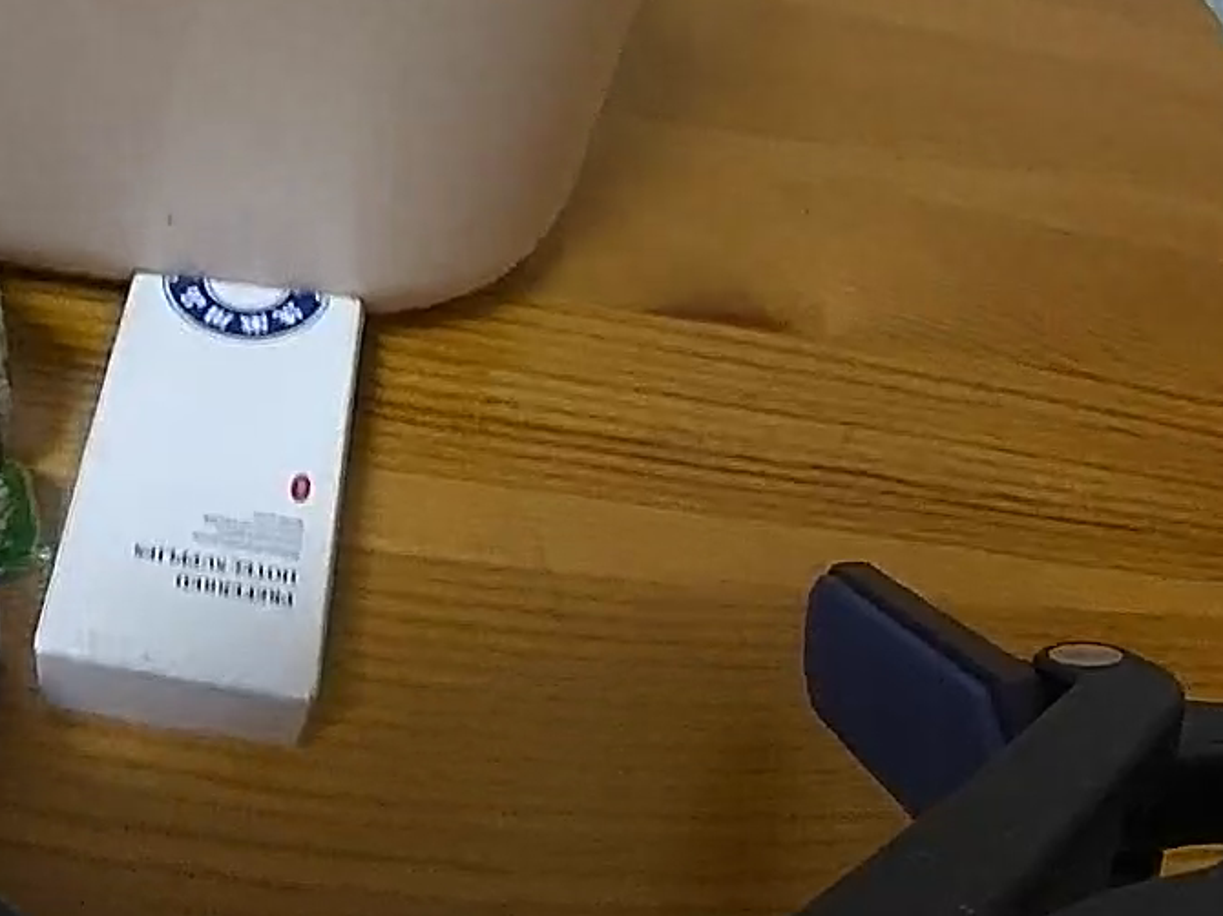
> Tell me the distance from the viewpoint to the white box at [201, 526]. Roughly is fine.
I'd say 0.16 meters.
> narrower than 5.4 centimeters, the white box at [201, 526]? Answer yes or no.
yes
